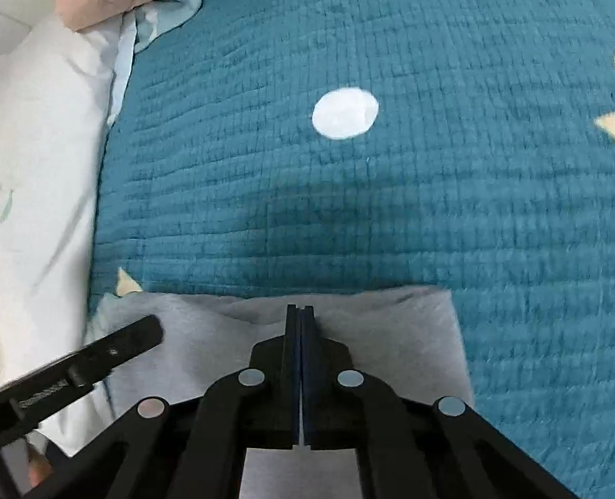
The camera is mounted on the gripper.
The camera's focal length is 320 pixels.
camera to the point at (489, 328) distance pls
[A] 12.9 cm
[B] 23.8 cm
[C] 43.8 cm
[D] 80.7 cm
A
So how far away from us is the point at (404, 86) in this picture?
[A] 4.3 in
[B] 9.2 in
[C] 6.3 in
C
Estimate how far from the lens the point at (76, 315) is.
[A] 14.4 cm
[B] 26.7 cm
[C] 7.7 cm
B
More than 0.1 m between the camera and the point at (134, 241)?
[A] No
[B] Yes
B
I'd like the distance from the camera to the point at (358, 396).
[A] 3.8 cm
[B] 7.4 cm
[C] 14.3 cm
B
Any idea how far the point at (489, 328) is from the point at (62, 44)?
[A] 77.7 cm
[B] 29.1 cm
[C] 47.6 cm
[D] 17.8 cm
C
